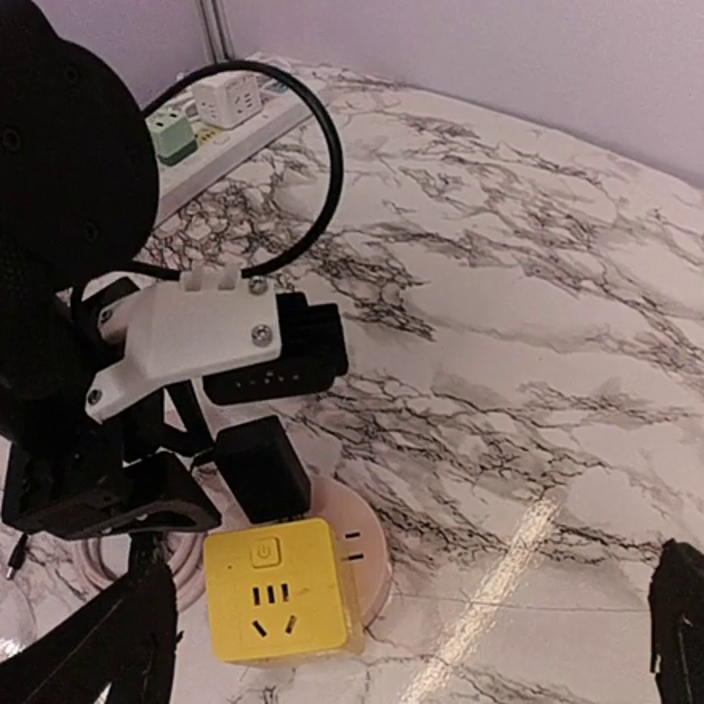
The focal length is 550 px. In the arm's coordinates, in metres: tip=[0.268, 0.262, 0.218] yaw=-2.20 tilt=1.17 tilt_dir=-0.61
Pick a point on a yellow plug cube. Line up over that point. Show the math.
Yellow plug cube: pixel (279, 588)
Going straight down, the gripper lands at: (427, 674)
Error right in the image ~ -0.060 m
Error up in the image ~ 0.029 m
Image right, in the arm's axes = (cos(yaw), sin(yaw)) = (cos(-2.20), sin(-2.20)) = (-0.589, -0.808)
Image up, in the arm's axes = (-sin(yaw), cos(yaw)) = (0.808, -0.589)
Move = error right * image right + error up * image up = -0.060 * (-0.589, -0.808) + 0.029 * (0.808, -0.589) = (0.059, 0.031) m
New position = tip + move = (0.268, 0.262) + (0.059, 0.031) = (0.327, 0.293) m
Length of the move = sqrt(0.059**2 + 0.031**2) = 0.067 m
Lined up before moving (within 0.02 m)? 0.067 >= 0.02, so no
